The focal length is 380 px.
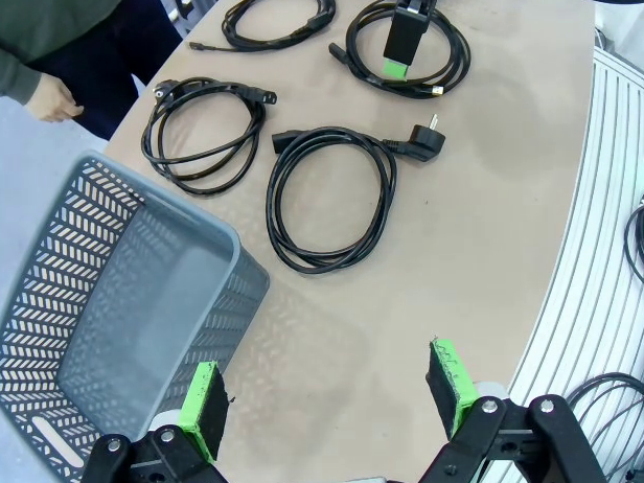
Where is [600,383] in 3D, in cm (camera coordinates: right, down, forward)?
(41.9, 21.2, 43.1)

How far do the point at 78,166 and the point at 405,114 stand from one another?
37.0 cm

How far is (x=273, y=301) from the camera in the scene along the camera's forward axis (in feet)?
1.287

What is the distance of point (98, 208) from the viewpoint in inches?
14.95

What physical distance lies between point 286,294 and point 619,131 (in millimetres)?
663

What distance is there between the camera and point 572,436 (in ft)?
0.235

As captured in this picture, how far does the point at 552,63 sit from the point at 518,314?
35.6cm

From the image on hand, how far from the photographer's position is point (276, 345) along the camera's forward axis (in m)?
0.380

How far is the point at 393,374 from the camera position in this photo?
358 mm

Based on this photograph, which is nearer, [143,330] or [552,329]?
[143,330]

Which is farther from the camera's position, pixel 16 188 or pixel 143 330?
pixel 16 188

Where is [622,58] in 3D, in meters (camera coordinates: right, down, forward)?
(0.689, -0.422, 0.592)

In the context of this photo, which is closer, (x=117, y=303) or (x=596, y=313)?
(x=117, y=303)

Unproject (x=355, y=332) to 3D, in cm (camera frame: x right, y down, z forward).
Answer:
(3.4, 9.2, 37.4)

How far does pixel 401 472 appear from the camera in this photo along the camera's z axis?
33.1 cm

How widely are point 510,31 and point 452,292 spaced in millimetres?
391

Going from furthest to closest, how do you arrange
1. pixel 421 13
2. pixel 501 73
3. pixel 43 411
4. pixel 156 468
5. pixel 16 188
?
pixel 16 188, pixel 501 73, pixel 43 411, pixel 421 13, pixel 156 468

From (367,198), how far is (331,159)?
62mm

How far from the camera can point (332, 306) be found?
1.257ft

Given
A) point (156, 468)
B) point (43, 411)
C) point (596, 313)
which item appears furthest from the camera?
point (596, 313)

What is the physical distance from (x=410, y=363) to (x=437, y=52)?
389mm

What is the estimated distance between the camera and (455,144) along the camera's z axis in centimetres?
41.1

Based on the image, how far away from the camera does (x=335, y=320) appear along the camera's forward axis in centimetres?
37.9
